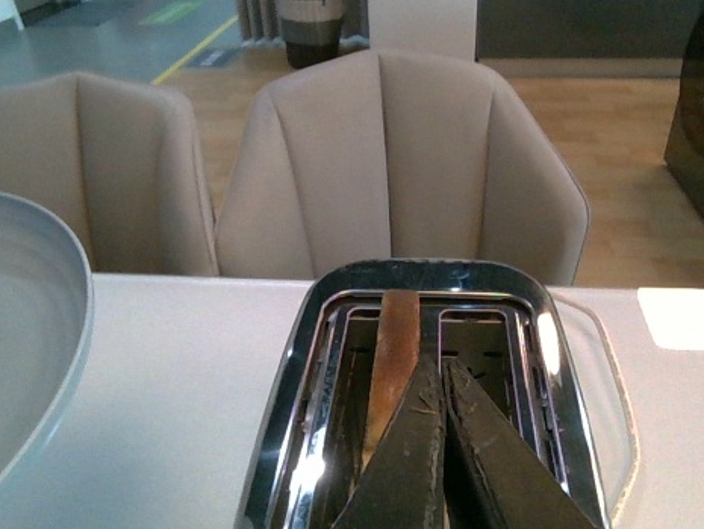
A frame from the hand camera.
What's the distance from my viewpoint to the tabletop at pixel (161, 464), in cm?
~50.9 cm
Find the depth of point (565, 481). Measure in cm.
~25.3 cm
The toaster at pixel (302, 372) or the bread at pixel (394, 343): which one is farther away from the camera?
the toaster
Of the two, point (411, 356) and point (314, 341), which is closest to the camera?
point (411, 356)
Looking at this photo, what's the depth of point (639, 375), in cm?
~55.1 cm
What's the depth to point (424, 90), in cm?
~83.4 cm
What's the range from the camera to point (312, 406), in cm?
~30.2 cm
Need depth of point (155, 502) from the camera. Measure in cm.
~48.1 cm
